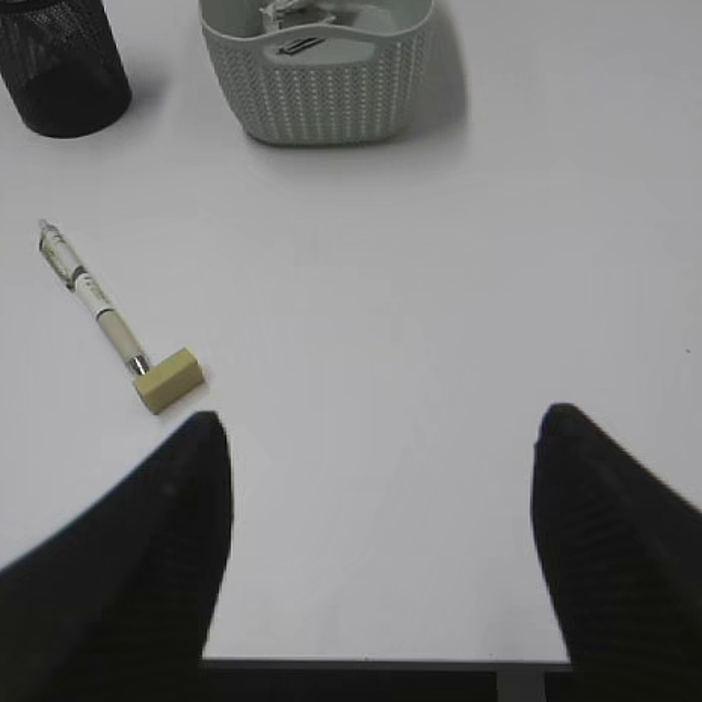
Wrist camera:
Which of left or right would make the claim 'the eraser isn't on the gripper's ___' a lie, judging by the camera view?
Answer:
left
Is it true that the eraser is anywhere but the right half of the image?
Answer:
yes
